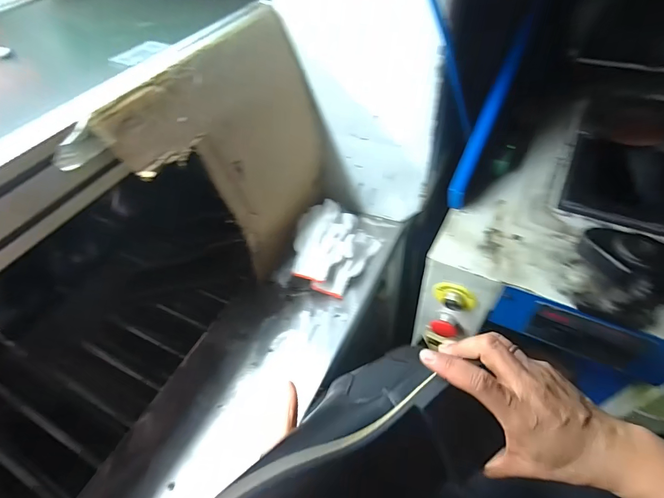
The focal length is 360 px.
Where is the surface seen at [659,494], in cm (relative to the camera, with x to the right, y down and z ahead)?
(23.1, 17.4, 25.3)

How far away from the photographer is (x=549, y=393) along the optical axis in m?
0.286

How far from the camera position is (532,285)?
44.1 centimetres

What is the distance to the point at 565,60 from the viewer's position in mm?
655

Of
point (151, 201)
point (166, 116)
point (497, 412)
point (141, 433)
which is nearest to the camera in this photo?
point (497, 412)

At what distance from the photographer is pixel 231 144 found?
51.0 centimetres

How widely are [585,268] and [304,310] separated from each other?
0.423 meters

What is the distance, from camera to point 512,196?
54.1 cm

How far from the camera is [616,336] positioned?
423 millimetres

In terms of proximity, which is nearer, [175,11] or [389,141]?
[389,141]

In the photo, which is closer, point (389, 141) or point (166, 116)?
point (166, 116)

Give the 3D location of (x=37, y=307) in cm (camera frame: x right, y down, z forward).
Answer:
(-63.4, 12.6, 77.2)

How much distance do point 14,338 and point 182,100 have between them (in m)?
0.679

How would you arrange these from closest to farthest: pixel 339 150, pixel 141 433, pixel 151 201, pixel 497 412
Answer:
pixel 497 412 < pixel 141 433 < pixel 339 150 < pixel 151 201

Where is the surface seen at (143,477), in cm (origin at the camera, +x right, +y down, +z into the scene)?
(-26.6, 32.2, 50.5)

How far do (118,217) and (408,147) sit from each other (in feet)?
2.330

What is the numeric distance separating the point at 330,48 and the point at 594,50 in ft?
1.559

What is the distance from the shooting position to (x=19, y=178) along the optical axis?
331 mm

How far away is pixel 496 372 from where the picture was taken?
0.977 ft

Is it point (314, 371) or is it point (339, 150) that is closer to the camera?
point (314, 371)

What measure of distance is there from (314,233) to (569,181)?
416 mm

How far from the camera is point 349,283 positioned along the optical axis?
0.659 meters

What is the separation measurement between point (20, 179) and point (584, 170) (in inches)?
28.19
